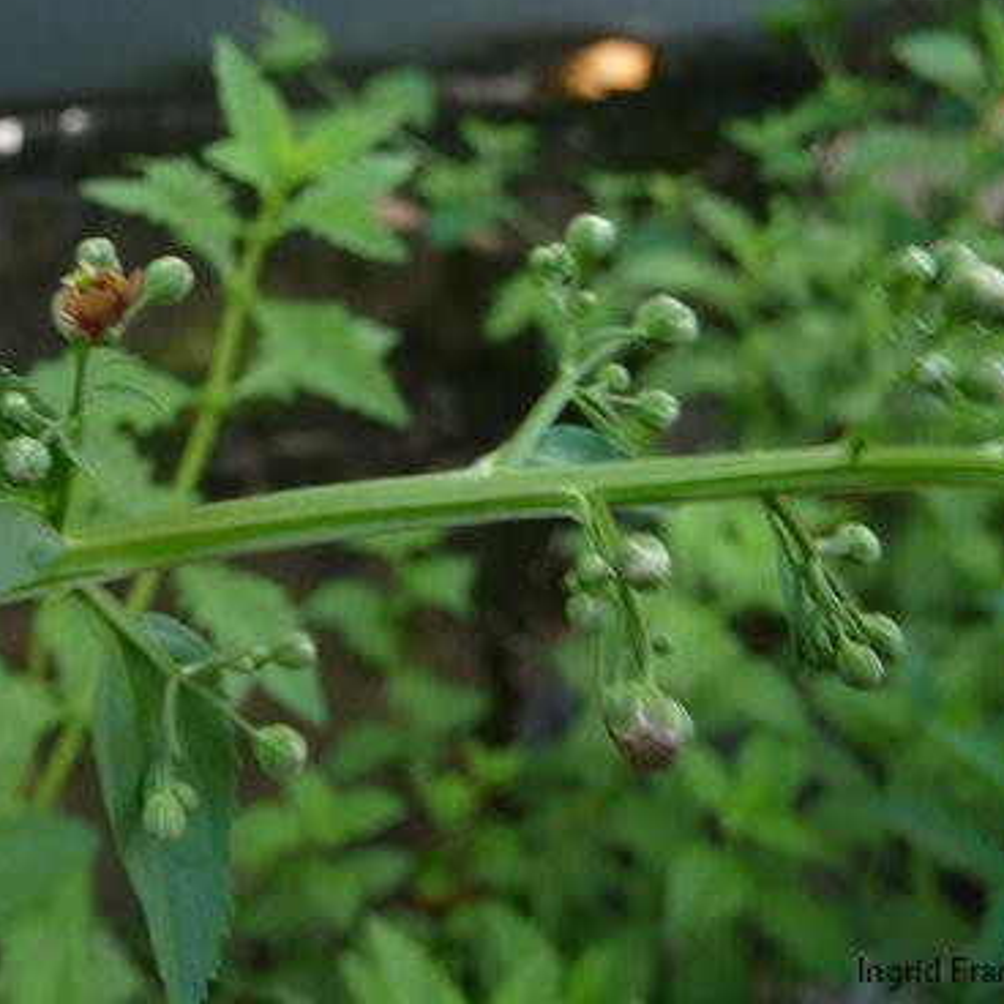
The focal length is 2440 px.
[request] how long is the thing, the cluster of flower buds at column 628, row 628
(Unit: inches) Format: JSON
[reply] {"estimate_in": 0.9}
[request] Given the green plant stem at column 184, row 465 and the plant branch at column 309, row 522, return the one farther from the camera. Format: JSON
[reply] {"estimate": "green plant stem"}
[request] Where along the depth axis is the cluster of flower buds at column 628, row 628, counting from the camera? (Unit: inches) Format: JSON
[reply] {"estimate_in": 8.5}
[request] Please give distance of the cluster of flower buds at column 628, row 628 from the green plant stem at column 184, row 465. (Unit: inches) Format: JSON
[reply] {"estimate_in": 7.1}
